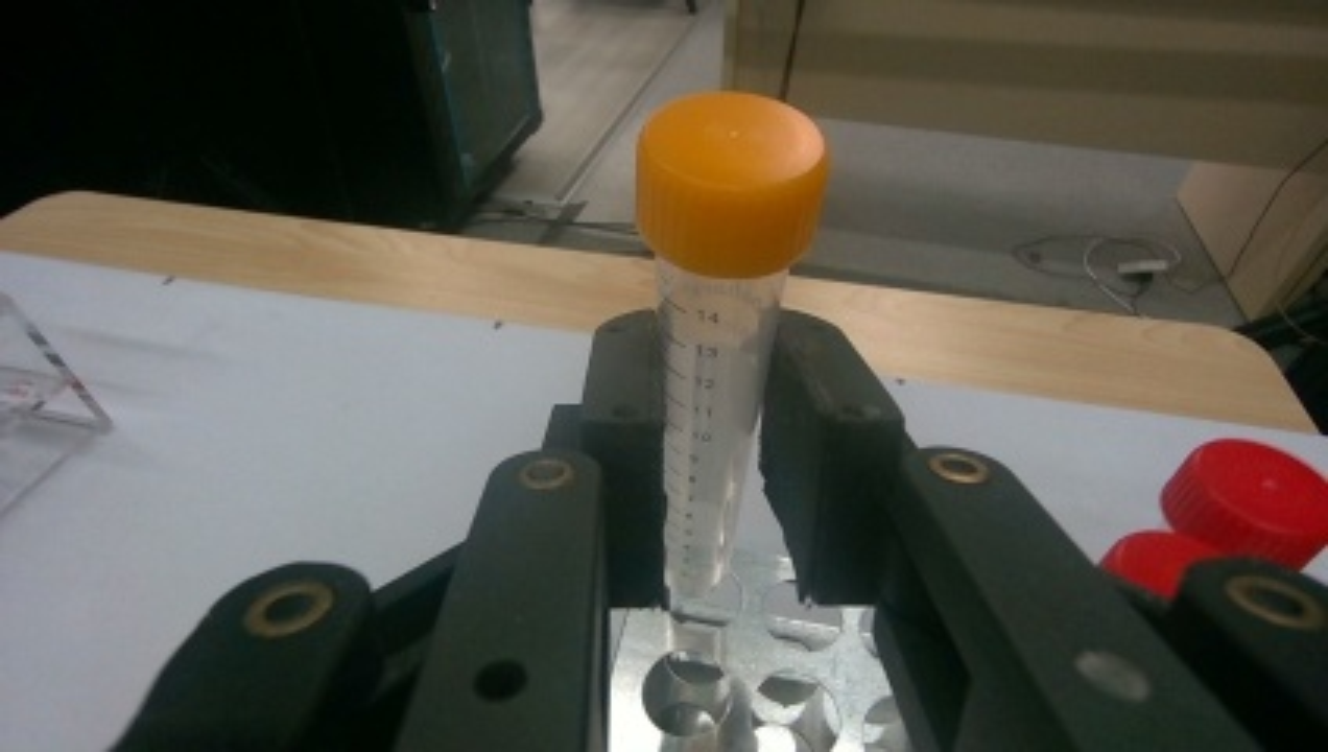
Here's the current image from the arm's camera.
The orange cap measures 0.018 m across.
